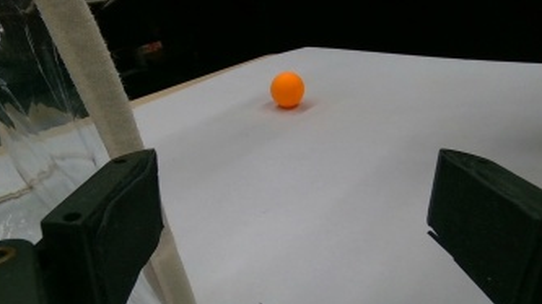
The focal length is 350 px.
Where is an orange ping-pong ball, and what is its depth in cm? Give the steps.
Position in the image: (287, 88)
Opposite edges: (287, 72), (287, 108)
Size in pixels = 108 - 72 = 36 px
Physical size: about 4.1 cm
Distance from the camera = focal length * physical size / size in pixels = 350 * 4.1 / 36 = 39.9 cm
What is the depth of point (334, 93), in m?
0.464
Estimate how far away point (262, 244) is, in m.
0.224
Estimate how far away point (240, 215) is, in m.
0.251
